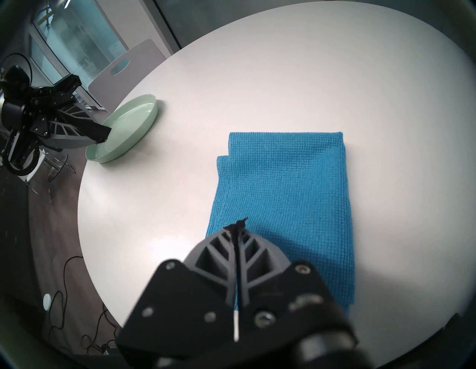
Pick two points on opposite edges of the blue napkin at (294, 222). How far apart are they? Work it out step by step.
True size: about 11.8 cm
Edges: (209, 223), (352, 222)
Size in the image = sqrt((352 - 209)^2 + (223 - 222)^2) = 143 px
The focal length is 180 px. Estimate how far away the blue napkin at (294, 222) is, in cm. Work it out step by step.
Distance = focal length * true size / size in the image = 180 * 11.8 / 143 = 14.9 cm
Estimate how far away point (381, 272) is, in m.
0.106
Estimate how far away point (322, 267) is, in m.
0.109
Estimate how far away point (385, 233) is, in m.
0.118
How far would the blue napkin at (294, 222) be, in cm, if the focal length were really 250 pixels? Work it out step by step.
Distance = focal length * true size / size in the image = 250 * 11.8 / 143 = 20.6 cm
